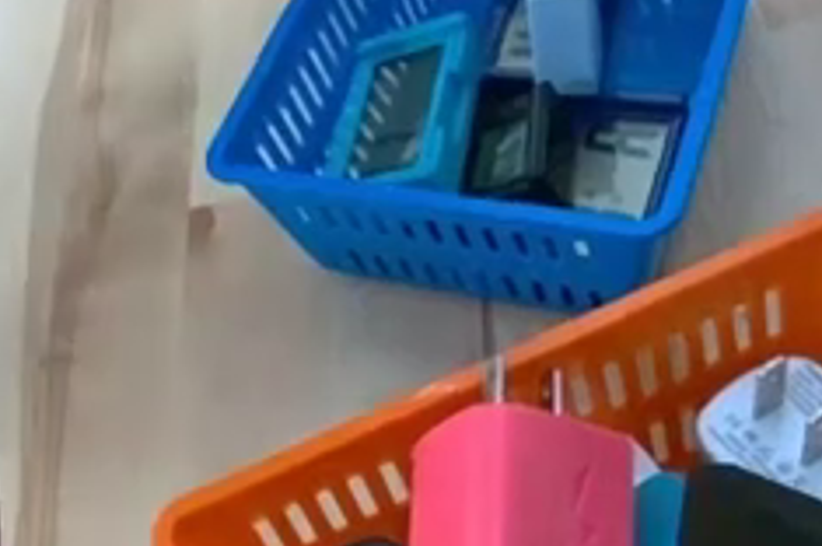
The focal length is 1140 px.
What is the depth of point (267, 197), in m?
0.288
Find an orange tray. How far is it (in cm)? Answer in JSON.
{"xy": [820, 292], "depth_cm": 22.1}
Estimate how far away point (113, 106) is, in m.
0.392
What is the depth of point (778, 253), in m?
0.216
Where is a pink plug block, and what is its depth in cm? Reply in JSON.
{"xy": [519, 544], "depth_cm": 18.3}
